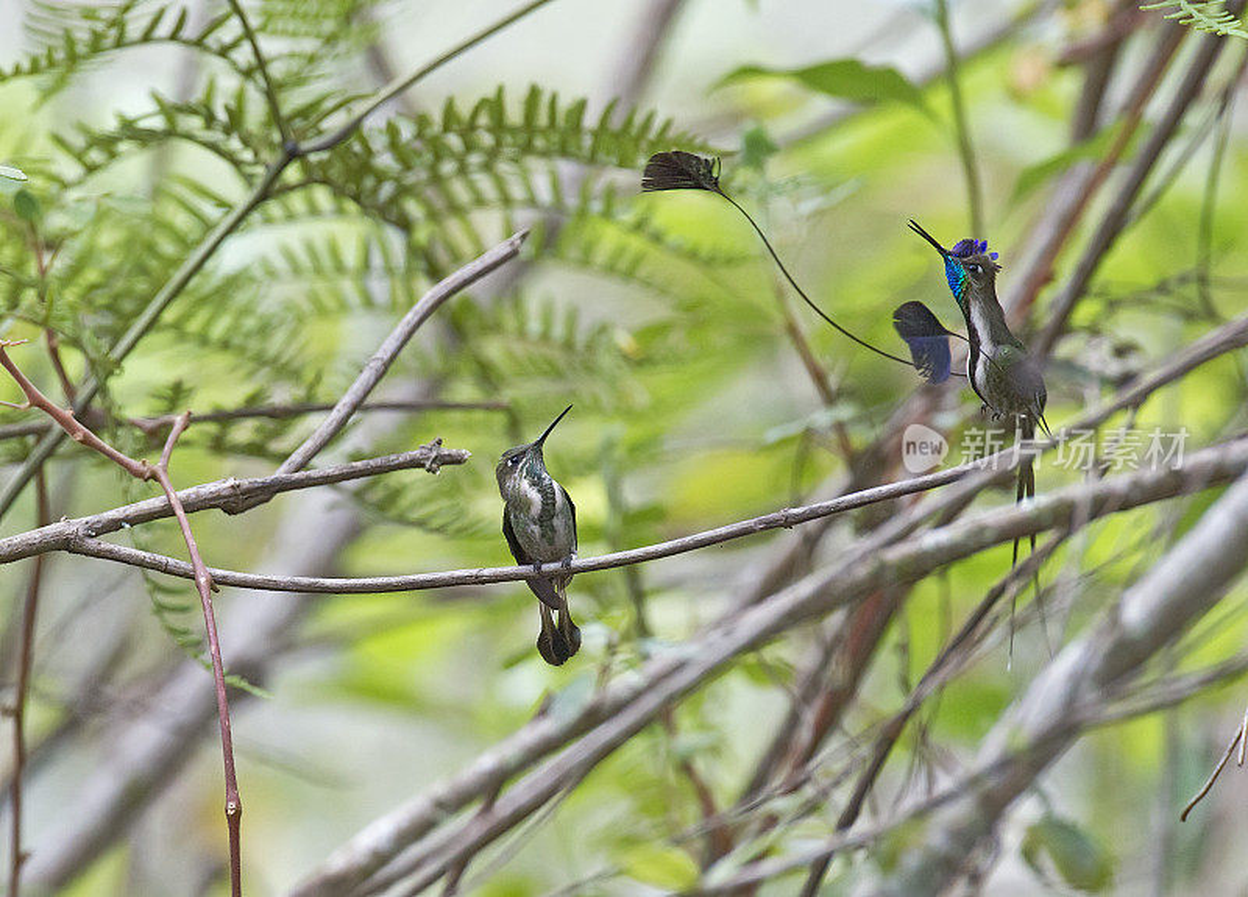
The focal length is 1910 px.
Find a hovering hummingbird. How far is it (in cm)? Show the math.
Location: (986, 351)
Edges: (911, 220), (1036, 592)
Size in pixels = sqrt((1036 - 911)**2 + (592 - 220)**2) = 392 px
True size ~ 12.4 cm
Distance from the camera = focal length * true size / size in pixels = 1910 * 12.4 / 392 = 60.4 cm
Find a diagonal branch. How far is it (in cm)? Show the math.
Location: (397, 347)
Edges: (278, 471), (521, 231)
Size in pixels = sqrt((521 - 278)**2 + (471 - 231)**2) = 342 px
True size ~ 12.3 cm
Distance from the camera = focal length * true size / size in pixels = 1910 * 12.3 / 342 = 68.7 cm
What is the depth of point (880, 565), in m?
0.788
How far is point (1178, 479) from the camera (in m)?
0.686
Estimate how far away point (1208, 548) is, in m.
0.816
